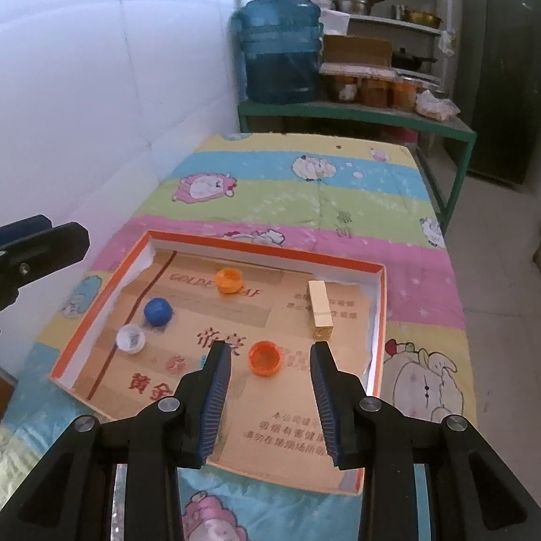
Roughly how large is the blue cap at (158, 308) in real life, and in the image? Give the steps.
Actual span ≈ 3.3 cm
Edges: (154, 328), (161, 297)
Apparent span = √((161 - 154)² + (328 - 297)²) = 32 px
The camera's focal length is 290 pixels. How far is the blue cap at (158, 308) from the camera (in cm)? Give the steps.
Distance from the camera = focal length · actual span / apparent span = 290 · 3.3 / 32 = 29.9 cm
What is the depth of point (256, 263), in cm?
34.1
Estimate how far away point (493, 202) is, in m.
1.359
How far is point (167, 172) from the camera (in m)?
0.548
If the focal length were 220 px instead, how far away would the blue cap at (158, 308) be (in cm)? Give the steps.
Distance from the camera = focal length · actual span / apparent span = 220 · 3.3 / 32 = 22.7 cm
